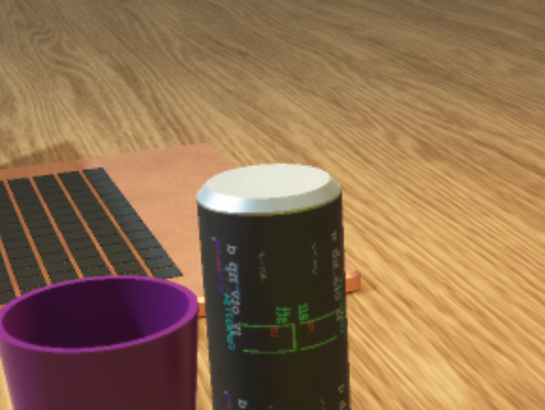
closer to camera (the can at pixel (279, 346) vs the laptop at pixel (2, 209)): the can
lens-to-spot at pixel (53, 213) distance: 0.862m
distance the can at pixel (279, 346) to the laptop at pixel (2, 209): 0.465m
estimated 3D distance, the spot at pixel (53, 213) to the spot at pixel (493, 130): 0.393m
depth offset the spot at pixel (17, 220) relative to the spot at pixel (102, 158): -0.151m
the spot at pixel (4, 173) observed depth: 0.973m
